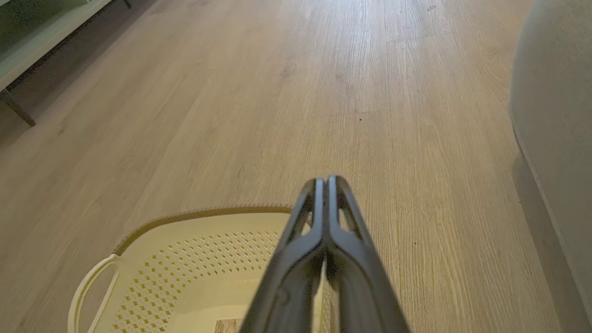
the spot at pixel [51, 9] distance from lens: 143.0 centimeters.
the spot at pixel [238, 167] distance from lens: 80.7 centimeters.
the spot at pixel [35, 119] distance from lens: 125.9 centimeters.
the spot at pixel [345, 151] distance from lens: 74.6 centimeters.
